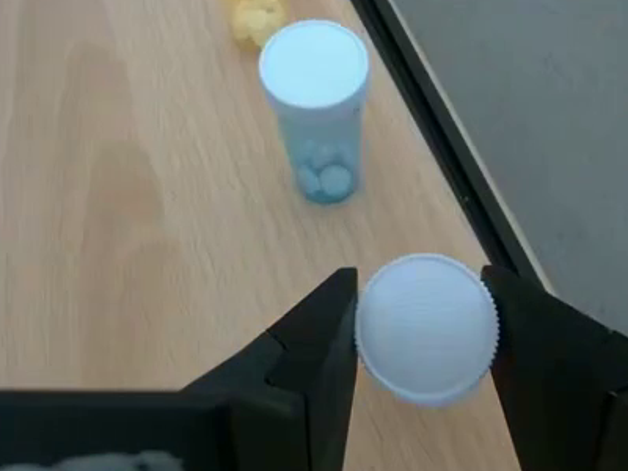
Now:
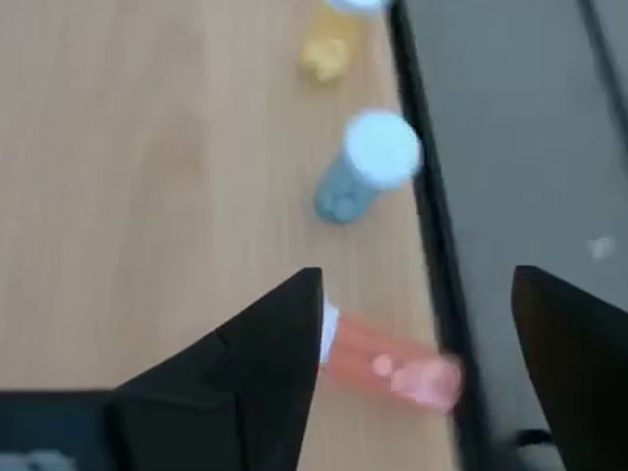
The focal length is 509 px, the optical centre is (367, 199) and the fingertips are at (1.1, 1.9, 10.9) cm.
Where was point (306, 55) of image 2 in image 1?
[236, 23]
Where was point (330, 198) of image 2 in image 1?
[312, 174]
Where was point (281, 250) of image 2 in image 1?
[270, 263]
